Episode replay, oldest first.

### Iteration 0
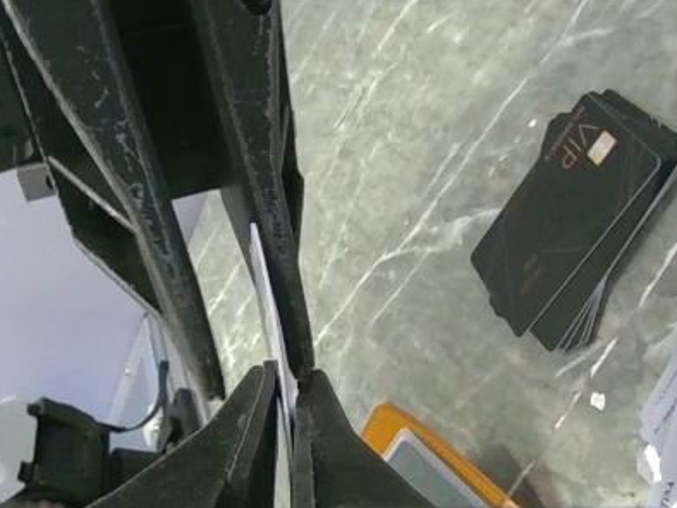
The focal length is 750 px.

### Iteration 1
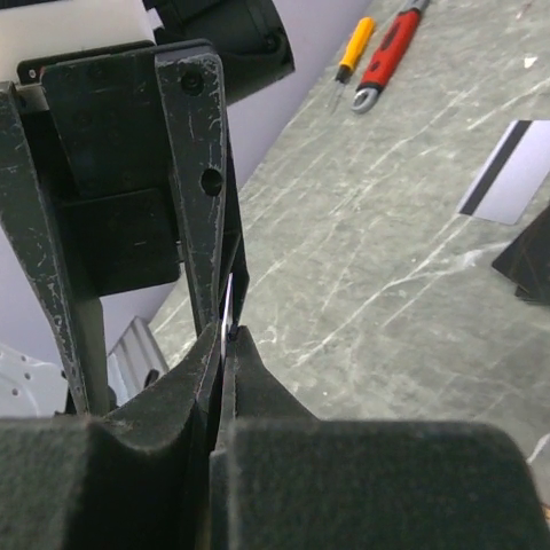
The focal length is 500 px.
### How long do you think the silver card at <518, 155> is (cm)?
8.7 cm

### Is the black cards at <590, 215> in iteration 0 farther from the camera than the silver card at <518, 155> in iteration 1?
no

